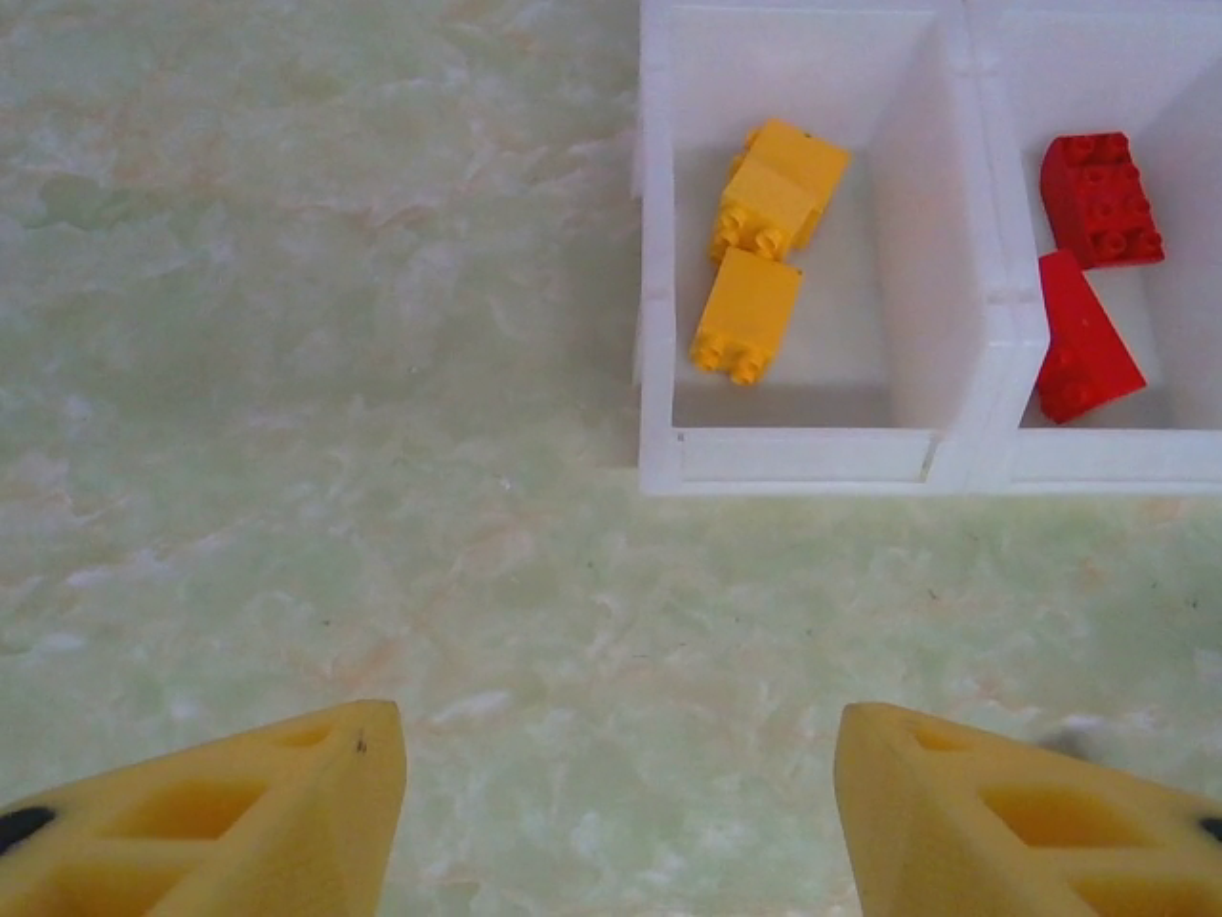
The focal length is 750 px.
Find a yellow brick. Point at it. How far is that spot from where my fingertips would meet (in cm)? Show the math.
Where the fingertips would meet: at (619, 692), depth ≈ 9.5 cm
Yellow brick: at (753, 297), depth ≈ 29.2 cm
Forward = object depth - fingertip depth = 29.2 - 9.5 = 19.7 cm
Right of the fingertips ≈ 5.4 cm
Down from the fingertips ≈ -9.2 cm
Total distance = sqrt(forward^2 + right^2 + down^2) = sqrt(19.7^2 + 5.4^2 + (-9.2)^2) = 22.4 cm
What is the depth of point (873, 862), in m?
0.08
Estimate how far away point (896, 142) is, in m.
0.31
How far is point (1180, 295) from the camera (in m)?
0.32
